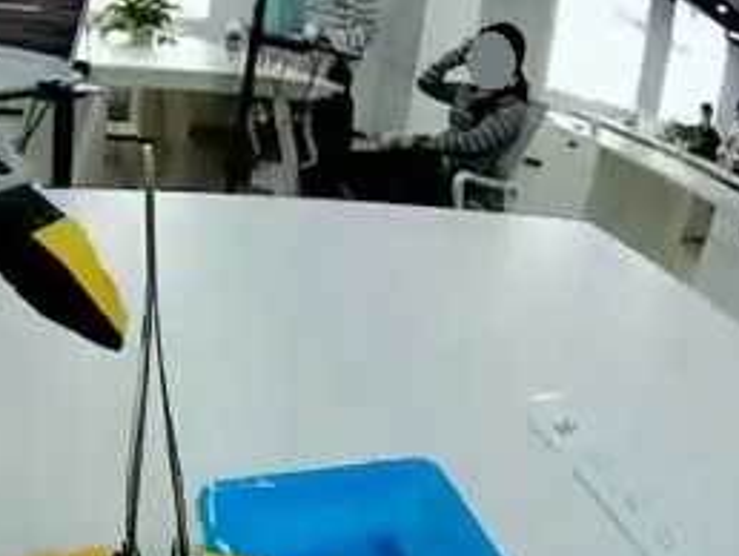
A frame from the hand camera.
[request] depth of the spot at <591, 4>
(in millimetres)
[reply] 5017 millimetres
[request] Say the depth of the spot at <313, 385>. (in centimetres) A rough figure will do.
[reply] 42 centimetres
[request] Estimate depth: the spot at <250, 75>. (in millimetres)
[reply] 1849 millimetres
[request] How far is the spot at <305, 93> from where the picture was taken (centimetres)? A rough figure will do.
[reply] 217 centimetres
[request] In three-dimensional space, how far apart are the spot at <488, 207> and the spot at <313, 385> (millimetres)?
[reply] 1866 millimetres
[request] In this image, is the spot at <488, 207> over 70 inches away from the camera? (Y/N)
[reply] Y
